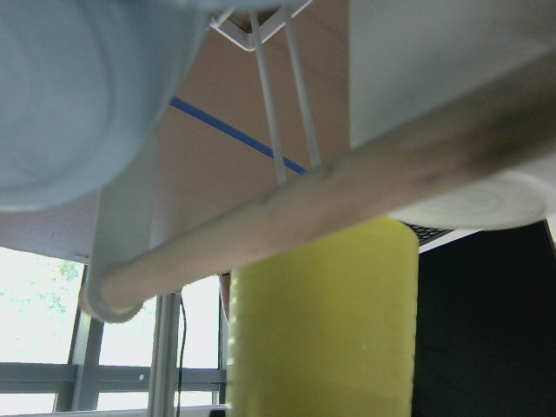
[request] How do the spot at (439, 202) and the spot at (508, 251) compare, which is closer to the camera? Tell me briefly.
[reply] The closer one is the spot at (439, 202).
[request] If you stretched a string from the spot at (314, 394) straight to the spot at (493, 393), how long would it be? Give it in cm. Tell me briefly.
[reply] It's about 39.8 cm.
[request] Is the spot at (493, 393) at less than 60 cm from the camera?
[reply] Yes.
[request] Work out which of the spot at (314, 394) and the spot at (196, 199) is closer to the camera. Tell me briefly.
[reply] The spot at (314, 394).
[request] Which is the far one, the spot at (175, 270) or the spot at (338, 98)? Tell me briefly.
[reply] The spot at (338, 98) is farther.
